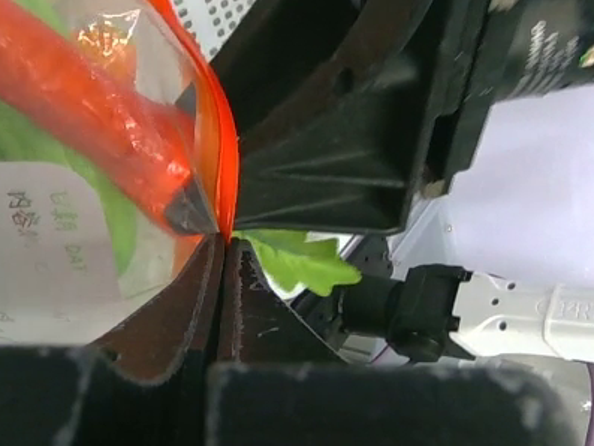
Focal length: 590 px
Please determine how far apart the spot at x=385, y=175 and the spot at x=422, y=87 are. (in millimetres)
37
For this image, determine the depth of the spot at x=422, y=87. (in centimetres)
16.2
